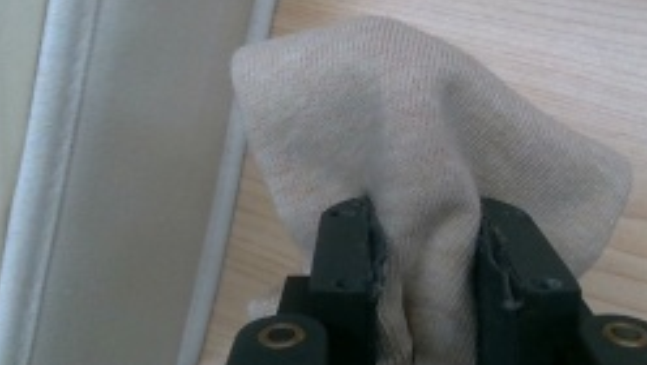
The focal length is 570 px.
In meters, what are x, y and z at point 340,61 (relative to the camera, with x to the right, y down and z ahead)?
(0.003, -0.020, 0.097)

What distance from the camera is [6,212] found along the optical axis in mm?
268

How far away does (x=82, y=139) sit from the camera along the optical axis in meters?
0.16

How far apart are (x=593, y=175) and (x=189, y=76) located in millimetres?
140

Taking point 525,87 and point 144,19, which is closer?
point 144,19

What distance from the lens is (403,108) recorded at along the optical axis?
0.09m

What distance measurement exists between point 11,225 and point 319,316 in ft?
0.36

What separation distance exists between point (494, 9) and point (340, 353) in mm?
171

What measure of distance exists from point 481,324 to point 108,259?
13.1cm

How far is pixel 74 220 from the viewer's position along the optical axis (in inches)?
6.44

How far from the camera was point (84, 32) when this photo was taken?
152 millimetres

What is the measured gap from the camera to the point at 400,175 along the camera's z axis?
9.4cm

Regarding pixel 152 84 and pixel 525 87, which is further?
pixel 525 87

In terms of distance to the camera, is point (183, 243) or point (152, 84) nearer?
point (152, 84)

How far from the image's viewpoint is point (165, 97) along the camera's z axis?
189 millimetres

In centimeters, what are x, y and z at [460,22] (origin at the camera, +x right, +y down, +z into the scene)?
(5.2, -6.0, 21.4)

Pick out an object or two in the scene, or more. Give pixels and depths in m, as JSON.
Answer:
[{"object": "crumpled beige knitted cloth", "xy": [436, 149], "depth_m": 0.092}]

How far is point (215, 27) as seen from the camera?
0.21 metres
